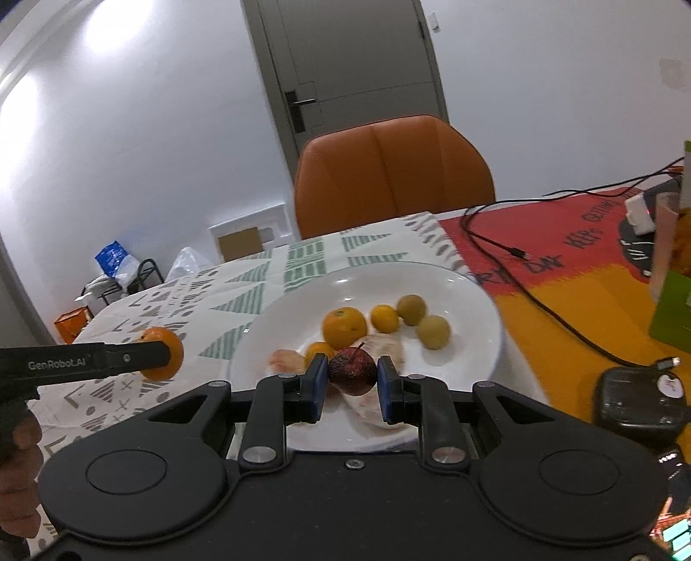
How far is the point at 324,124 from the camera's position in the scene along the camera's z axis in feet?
4.897

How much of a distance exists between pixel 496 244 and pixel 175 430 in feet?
1.224

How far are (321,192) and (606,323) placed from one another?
60.7 cm

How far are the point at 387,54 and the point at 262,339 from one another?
64.53 inches

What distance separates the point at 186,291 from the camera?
1.573 feet

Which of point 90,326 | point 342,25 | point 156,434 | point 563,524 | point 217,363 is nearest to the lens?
point 563,524

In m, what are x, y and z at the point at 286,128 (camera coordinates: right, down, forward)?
(-0.347, -0.800, 1.486)

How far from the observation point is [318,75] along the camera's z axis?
136.4 cm

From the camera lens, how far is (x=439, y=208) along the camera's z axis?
75.9 centimetres

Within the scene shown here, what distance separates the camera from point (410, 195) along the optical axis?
762 mm

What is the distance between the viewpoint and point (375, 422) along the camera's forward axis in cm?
19.0

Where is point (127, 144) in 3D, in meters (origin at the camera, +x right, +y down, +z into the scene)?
(-1.317, -0.816, 1.386)

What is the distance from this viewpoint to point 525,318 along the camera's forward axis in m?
0.258

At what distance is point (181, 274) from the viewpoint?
156.6cm

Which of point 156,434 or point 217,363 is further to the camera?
point 217,363

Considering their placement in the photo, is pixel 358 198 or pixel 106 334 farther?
pixel 358 198

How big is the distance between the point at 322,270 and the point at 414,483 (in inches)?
14.55

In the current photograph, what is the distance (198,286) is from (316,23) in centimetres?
152.0

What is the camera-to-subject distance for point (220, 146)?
1.489 metres

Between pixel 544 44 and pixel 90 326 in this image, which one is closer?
pixel 90 326

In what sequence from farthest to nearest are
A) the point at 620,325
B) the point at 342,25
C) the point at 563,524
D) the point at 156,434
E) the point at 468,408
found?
the point at 342,25, the point at 620,325, the point at 468,408, the point at 156,434, the point at 563,524

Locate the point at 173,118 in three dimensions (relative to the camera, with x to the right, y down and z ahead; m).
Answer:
(-0.982, -0.903, 1.374)

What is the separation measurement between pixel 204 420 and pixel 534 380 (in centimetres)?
19.5
